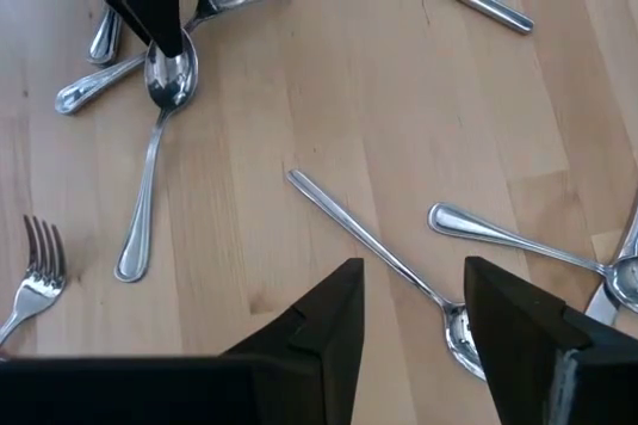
Q1. If the image were rotated by 180 degrees, would the slim shiny utensil @ (171, 73) lie to the left or right of the slim silver utensil @ (43, 282)?
A1. left

Q2. On the horizontal interval spanning the centers of the slim shiny utensil @ (171, 73) and the slim silver utensil @ (43, 282), which end, right or left, is the slim shiny utensil @ (171, 73) at?
A2. right

